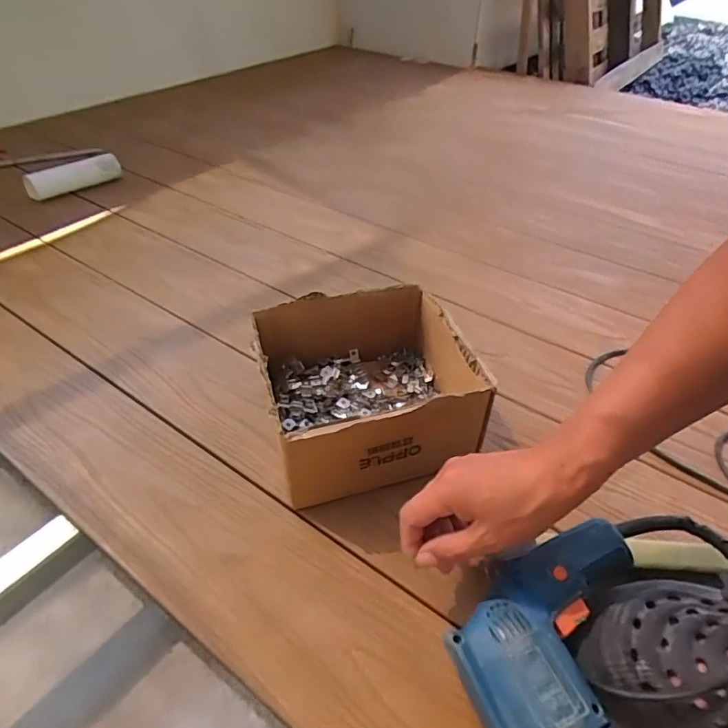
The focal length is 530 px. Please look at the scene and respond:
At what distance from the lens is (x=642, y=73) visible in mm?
2106

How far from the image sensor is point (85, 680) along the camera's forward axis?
56.8cm

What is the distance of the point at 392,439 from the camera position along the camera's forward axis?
511mm

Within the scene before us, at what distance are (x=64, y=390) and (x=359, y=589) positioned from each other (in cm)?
44.8

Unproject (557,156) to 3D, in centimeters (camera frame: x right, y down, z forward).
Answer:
(46.4, -49.7, 127.1)

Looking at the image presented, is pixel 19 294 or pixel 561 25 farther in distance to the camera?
pixel 561 25

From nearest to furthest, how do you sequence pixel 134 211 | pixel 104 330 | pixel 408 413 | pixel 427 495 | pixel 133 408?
pixel 427 495
pixel 408 413
pixel 133 408
pixel 104 330
pixel 134 211

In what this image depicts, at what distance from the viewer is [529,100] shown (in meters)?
1.578

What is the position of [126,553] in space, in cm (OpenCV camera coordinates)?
(-22.7, 18.1, 50.7)

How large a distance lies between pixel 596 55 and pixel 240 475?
2.147m

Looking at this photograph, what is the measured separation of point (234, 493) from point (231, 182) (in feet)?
2.533

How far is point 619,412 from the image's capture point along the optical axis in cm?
38.1

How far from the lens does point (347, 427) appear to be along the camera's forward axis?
18.53 inches

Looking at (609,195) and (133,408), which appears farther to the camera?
(609,195)

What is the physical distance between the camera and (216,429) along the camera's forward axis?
0.621m

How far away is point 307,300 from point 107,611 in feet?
1.408

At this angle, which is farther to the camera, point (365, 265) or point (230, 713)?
point (365, 265)

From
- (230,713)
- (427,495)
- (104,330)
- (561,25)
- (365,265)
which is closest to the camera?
(427,495)

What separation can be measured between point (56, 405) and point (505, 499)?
54.2 centimetres

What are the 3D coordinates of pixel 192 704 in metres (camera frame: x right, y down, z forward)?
(-0.181, 0.360, 0.560)

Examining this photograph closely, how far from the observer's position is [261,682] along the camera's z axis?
423mm

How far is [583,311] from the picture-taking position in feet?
2.667

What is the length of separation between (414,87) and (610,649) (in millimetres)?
1671
